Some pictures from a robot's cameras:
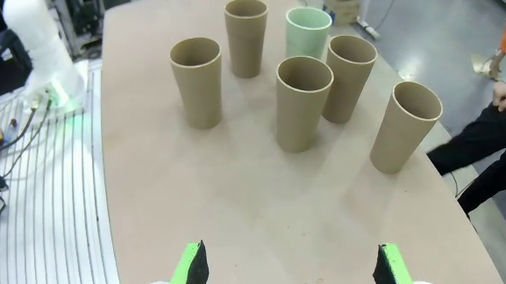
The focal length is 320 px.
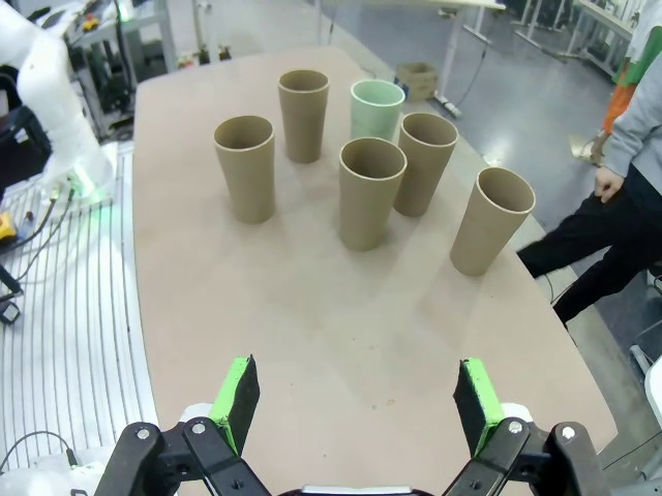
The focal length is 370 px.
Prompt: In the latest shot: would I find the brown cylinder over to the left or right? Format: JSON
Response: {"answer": "right"}

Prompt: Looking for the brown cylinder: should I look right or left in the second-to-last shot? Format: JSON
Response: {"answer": "right"}

